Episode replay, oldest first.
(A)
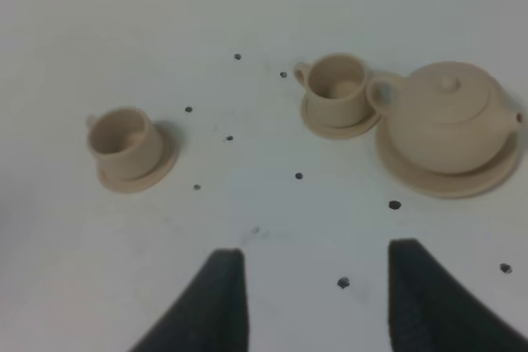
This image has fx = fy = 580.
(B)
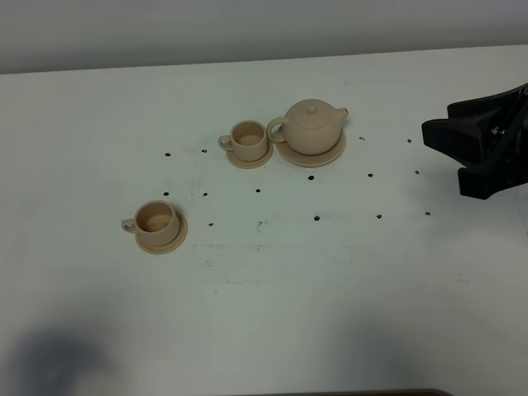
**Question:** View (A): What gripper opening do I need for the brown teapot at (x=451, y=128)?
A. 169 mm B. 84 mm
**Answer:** B

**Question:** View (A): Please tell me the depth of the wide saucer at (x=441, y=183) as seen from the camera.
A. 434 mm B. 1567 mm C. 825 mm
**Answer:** A

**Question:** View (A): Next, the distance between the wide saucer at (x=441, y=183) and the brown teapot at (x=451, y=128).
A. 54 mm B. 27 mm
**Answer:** A

